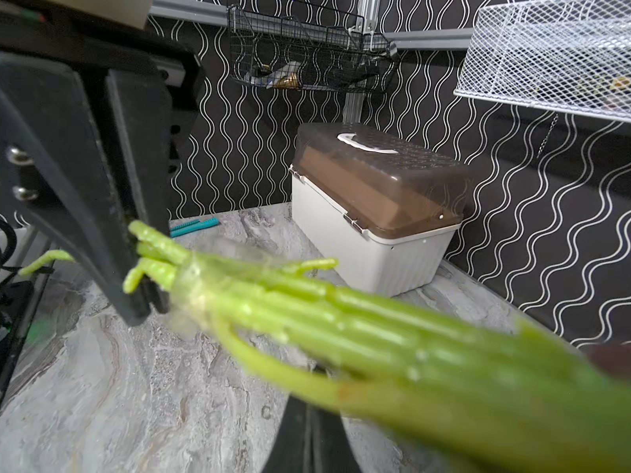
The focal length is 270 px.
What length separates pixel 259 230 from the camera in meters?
0.618

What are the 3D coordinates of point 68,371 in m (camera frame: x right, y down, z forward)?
(-0.294, 0.150, 0.312)

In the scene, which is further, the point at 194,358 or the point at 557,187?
the point at 557,187

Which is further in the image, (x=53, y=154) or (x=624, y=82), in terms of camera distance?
(x=624, y=82)

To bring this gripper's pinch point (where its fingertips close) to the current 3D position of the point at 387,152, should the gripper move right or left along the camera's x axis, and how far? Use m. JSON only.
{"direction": "right", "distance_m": 0.115}

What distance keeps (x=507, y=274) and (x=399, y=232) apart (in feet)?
1.009

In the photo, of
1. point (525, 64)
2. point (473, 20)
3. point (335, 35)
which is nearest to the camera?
point (525, 64)

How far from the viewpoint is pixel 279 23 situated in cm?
57.9

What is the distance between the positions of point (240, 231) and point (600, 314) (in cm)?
66.1

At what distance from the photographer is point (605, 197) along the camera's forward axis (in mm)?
402

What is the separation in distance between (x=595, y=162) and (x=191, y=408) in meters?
0.640

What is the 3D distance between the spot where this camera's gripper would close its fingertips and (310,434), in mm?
31

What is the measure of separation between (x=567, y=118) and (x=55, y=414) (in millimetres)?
776

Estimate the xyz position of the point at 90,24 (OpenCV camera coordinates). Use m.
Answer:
(-0.083, -0.073, 0.095)

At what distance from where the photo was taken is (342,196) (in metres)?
0.449

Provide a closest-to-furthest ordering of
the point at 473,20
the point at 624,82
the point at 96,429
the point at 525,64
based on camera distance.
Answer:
the point at 96,429 < the point at 624,82 < the point at 525,64 < the point at 473,20

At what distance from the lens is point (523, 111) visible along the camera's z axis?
18.68 inches

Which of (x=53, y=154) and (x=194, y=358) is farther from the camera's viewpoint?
(x=194, y=358)

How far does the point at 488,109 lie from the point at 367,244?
381 mm

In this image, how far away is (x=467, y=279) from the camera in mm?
547

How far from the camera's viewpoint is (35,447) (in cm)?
25.2

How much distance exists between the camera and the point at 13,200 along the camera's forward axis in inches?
4.01

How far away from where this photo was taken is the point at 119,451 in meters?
0.257

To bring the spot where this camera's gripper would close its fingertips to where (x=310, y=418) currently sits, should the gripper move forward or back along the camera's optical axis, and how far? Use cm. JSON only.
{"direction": "back", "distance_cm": 2.6}

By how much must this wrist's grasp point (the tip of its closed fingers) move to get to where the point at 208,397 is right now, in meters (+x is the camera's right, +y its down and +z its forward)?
(-0.123, 0.125, 0.211)

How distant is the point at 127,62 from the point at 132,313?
88mm

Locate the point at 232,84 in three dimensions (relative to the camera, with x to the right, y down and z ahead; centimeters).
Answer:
(-19.7, -33.4, 61.5)
